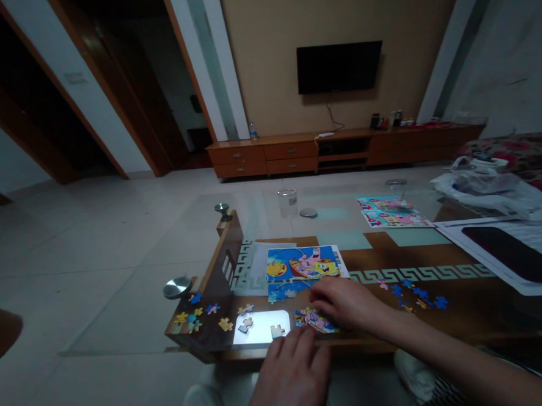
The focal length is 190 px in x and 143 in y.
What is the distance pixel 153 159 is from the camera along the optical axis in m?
2.135

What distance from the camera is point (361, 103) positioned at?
1699mm

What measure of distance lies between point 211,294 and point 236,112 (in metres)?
1.855

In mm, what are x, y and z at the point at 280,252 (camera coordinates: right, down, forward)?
(23, 153, 452)

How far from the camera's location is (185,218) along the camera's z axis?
4.226ft

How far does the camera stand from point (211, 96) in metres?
1.653

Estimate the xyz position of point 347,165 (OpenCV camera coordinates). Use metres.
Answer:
(0.726, -0.473, 1.756)

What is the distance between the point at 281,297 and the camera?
35.2 cm

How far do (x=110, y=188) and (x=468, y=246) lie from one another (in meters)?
2.614

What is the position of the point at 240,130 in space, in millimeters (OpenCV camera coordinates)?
(-292, -946, 1857)

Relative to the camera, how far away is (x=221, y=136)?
188.3 cm

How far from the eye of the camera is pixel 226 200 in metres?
1.582

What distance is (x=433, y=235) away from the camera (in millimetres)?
453

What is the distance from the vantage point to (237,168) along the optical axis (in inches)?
69.06

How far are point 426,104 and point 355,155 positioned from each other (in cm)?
97.7
